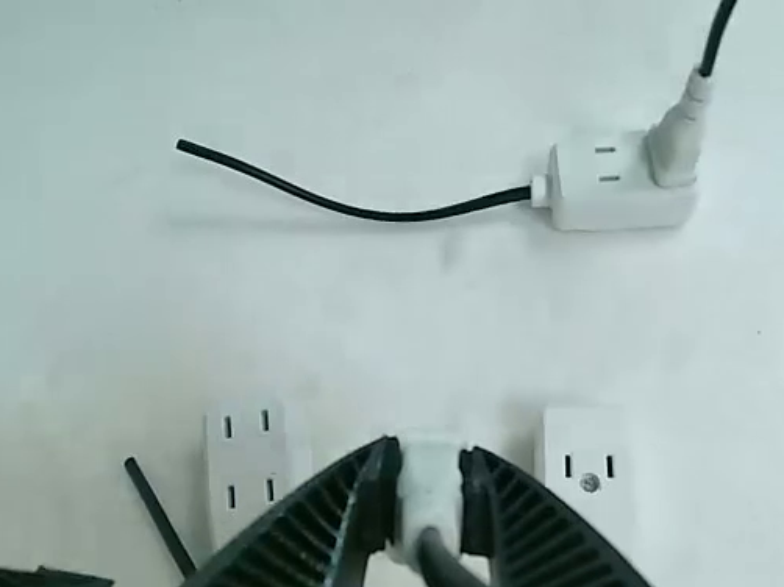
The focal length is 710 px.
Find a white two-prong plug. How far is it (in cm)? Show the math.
Pixel: (427, 490)
Endpoints: (398, 499), (463, 507)
Size in the image = sqrt((463 - 398)^2 + (507 - 499)^2) = 65 px
True size: about 1.1 cm
Depth = focal length * true size / size in the image = 710 * 1.1 / 65 = 12.0 cm
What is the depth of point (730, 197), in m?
0.254
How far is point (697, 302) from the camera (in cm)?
24.2
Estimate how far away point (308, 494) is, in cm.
11.5
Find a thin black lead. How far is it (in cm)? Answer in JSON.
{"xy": [397, 217], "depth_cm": 26.5}
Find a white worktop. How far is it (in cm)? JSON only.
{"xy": [102, 314], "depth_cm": 27.1}
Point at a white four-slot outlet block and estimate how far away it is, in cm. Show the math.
Pixel: (245, 464)
Endpoints: (206, 477), (292, 471)
Size in the image = sqrt((292 - 206)^2 + (477 - 471)^2) = 86 px
True size: about 2.6 cm
Depth = focal length * true size / size in the image = 710 * 2.6 / 86 = 21.5 cm
